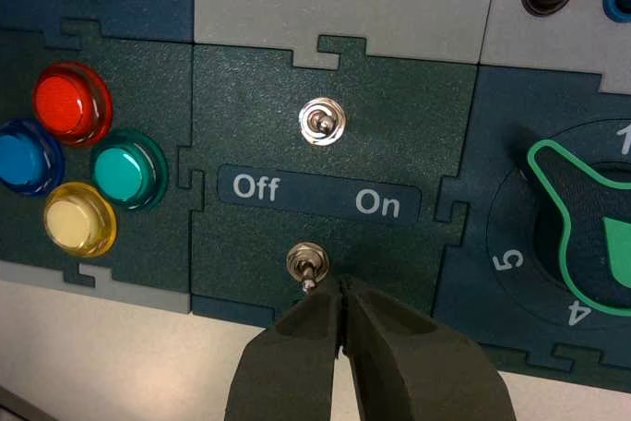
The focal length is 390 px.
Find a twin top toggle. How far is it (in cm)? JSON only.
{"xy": [322, 121], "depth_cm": 13.9}
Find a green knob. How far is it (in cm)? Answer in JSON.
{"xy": [621, 236], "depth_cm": 11.0}
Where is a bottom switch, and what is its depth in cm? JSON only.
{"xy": [308, 266], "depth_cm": 15.1}
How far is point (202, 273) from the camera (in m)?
0.163
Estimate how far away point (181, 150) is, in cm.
15.2
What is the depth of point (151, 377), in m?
0.291
